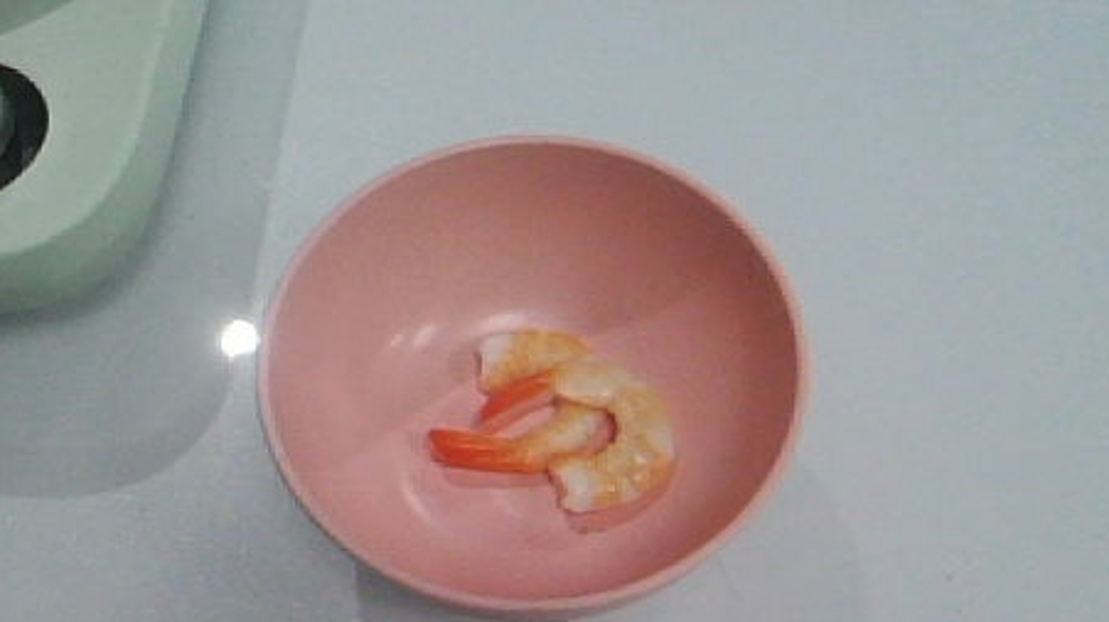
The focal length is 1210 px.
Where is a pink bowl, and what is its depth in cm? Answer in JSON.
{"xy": [485, 237], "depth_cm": 34.1}
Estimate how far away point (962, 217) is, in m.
0.381
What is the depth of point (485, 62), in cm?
41.9
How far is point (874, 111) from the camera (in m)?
0.401
